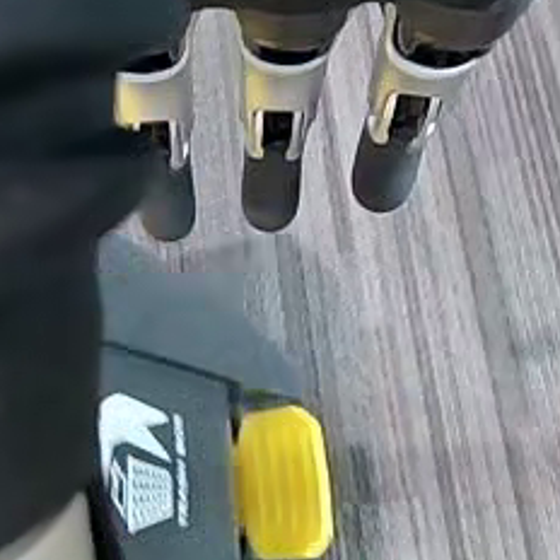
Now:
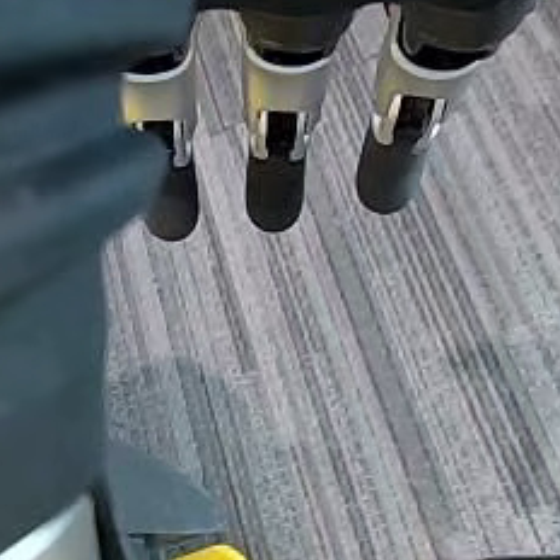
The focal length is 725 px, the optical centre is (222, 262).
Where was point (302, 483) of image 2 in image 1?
[383, 364]
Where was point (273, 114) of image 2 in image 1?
on the gripper
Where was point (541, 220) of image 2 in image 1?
out of view
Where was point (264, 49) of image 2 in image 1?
on the gripper
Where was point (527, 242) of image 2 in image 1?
out of view
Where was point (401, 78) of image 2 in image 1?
on the gripper
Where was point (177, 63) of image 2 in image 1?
on the gripper
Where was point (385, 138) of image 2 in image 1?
on the gripper
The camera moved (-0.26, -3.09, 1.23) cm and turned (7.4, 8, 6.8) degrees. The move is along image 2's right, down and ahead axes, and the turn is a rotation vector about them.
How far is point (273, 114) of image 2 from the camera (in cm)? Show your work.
In image 1: it moves with the camera, so can't triangulate
Estimated depth ≈ 14.7 cm
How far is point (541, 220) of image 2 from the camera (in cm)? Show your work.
In image 1: out of view, so can't triangulate
Estimated depth ≈ 59.1 cm
